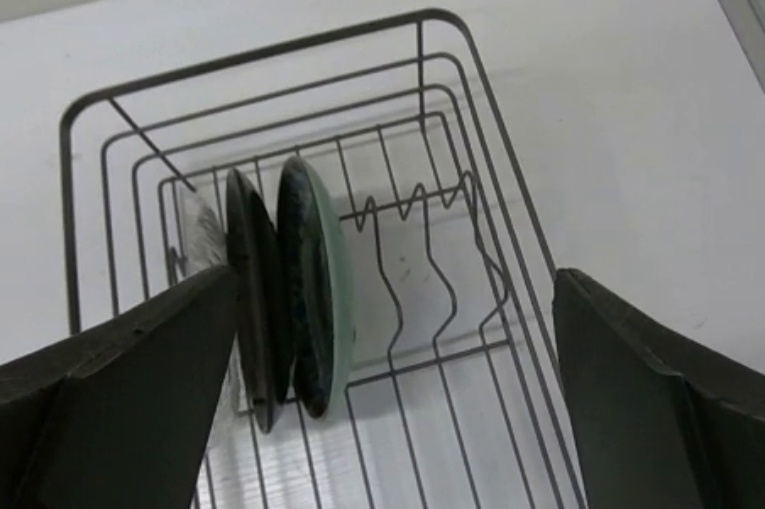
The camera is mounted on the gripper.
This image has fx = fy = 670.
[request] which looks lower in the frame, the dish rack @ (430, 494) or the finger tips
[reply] the dish rack @ (430, 494)
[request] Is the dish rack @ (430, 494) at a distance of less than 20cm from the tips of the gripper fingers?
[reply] no
